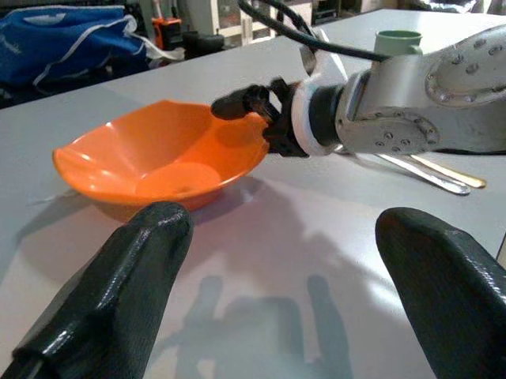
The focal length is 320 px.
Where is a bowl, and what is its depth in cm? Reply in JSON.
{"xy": [158, 158], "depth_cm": 35.3}
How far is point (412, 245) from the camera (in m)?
0.083
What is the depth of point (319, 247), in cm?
25.5
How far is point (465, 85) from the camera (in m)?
0.163
